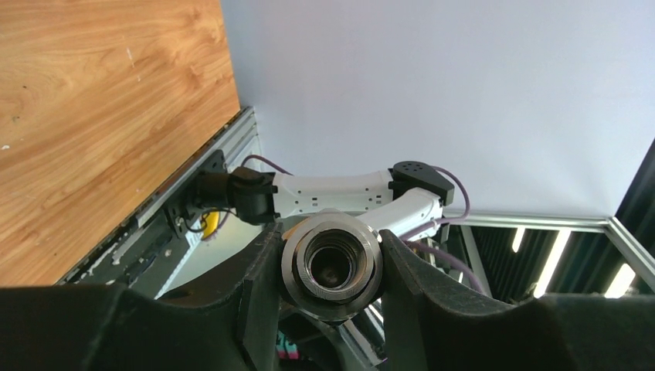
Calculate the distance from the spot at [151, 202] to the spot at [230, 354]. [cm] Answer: roughly 47.0 cm
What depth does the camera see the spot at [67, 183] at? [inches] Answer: Its depth is about 13.4 in.
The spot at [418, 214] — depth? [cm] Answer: 44.9 cm from the camera.
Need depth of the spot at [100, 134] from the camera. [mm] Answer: Approximately 380 mm.
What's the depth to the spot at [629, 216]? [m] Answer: 2.293 m.
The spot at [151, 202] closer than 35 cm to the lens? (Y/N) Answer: N
